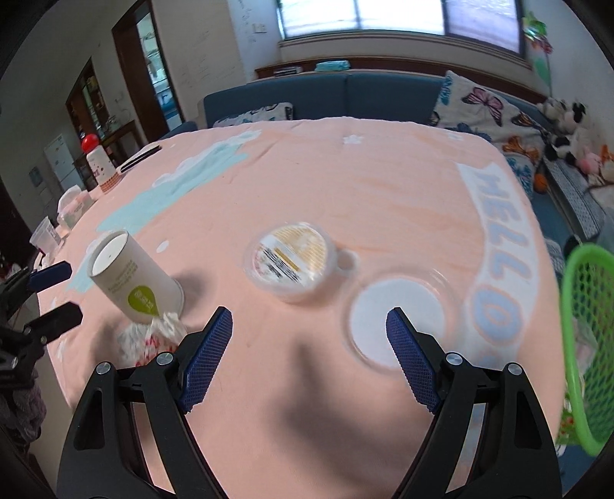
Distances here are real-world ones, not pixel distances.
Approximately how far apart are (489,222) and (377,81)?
1.066 meters

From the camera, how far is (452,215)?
0.224 metres

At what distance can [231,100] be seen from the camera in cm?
127.6

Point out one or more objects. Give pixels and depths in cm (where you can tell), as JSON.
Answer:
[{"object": "clear round lid", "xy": [371, 316]}, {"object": "green mesh basket", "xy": [587, 346]}, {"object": "sealed plastic tub", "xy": [292, 259], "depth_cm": 17.6}]

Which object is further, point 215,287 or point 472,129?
point 472,129

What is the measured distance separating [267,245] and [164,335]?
0.104 metres

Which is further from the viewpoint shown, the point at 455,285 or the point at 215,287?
the point at 215,287

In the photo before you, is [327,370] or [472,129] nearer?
[327,370]

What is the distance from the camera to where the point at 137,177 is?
48.8 centimetres

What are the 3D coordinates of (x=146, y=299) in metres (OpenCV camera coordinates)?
(-0.134, 0.043, 0.157)

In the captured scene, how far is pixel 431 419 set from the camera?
0.346ft

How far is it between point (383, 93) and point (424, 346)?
3.984 feet

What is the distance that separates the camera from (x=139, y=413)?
0.397ft

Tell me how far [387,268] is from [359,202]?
9.4 cm

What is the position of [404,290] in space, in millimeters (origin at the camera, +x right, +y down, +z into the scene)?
(76, 34, 176)

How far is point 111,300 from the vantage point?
143mm

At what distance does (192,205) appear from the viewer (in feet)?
1.036

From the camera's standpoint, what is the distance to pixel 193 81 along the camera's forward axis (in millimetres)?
1362
